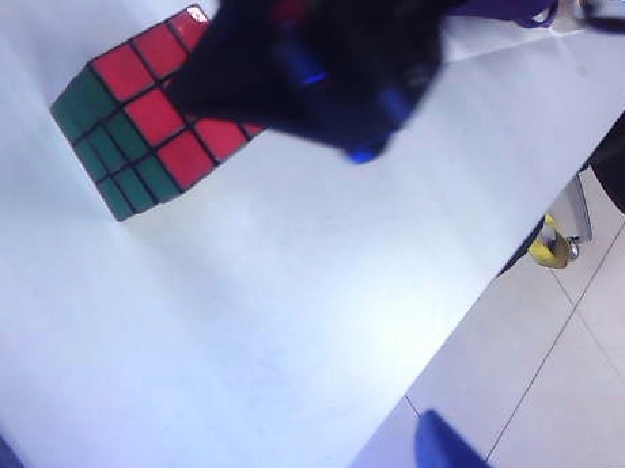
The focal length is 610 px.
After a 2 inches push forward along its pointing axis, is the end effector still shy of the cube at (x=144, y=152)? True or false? true
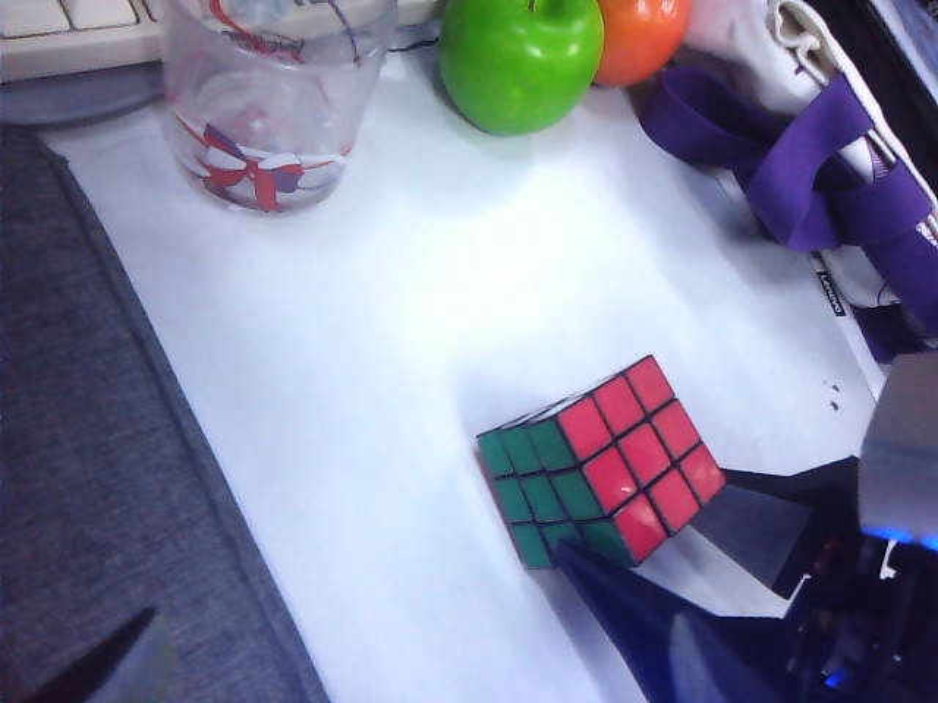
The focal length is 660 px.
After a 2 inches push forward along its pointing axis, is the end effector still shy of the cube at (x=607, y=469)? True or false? true
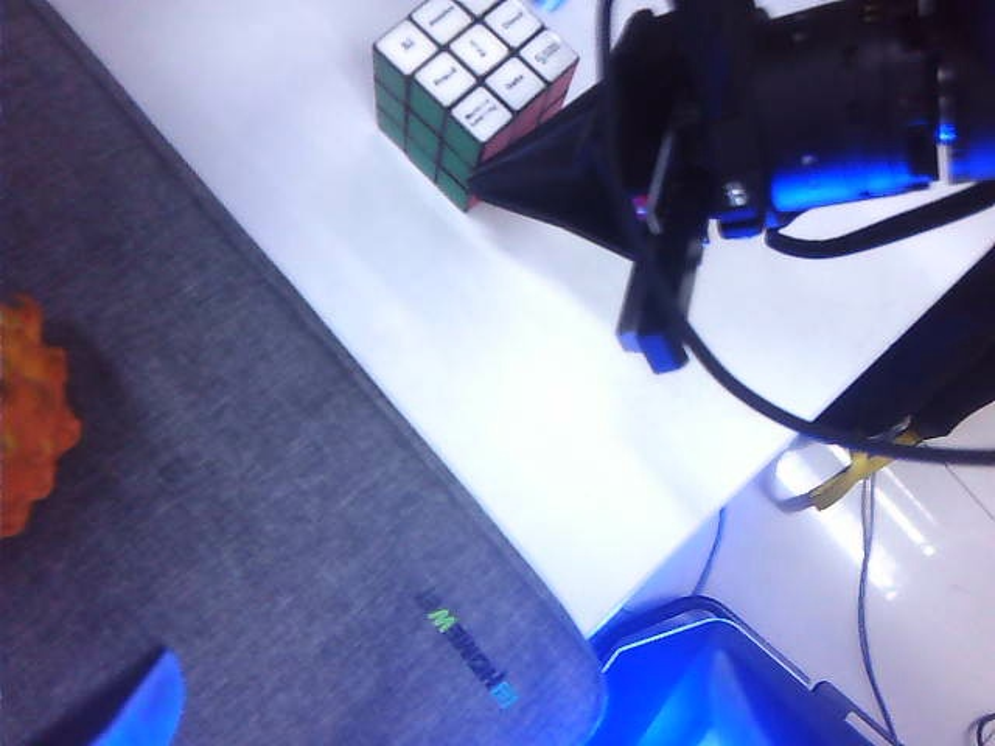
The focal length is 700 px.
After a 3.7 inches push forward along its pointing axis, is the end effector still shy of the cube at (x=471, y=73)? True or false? true
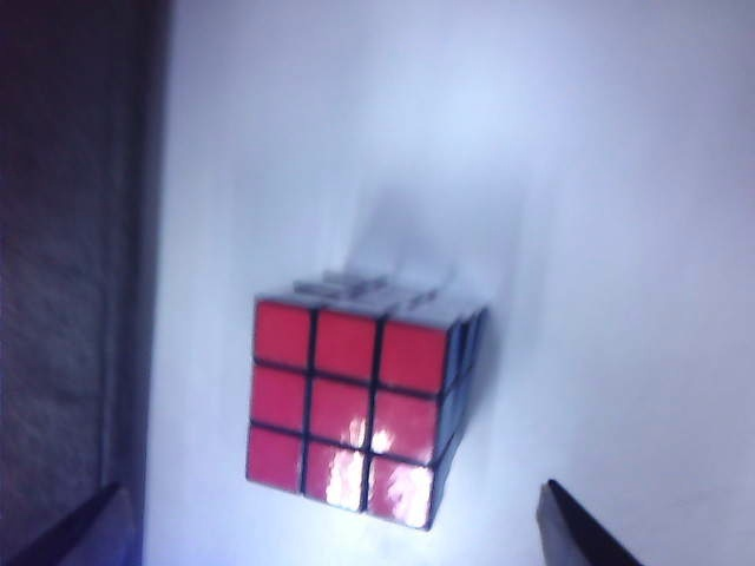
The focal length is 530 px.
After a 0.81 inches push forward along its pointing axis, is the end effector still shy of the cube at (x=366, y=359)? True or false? true
